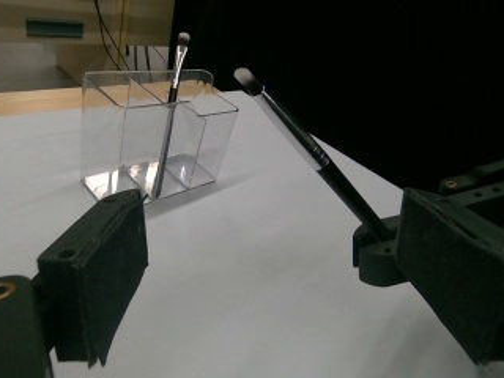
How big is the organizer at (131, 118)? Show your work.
Real size ≈ 13.3 cm
Edge pixels: (81, 136), (229, 136)
Size in pixels = 229 - 81 = 148 px
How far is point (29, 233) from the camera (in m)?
0.252
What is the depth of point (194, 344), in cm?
21.9
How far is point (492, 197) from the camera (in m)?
0.175
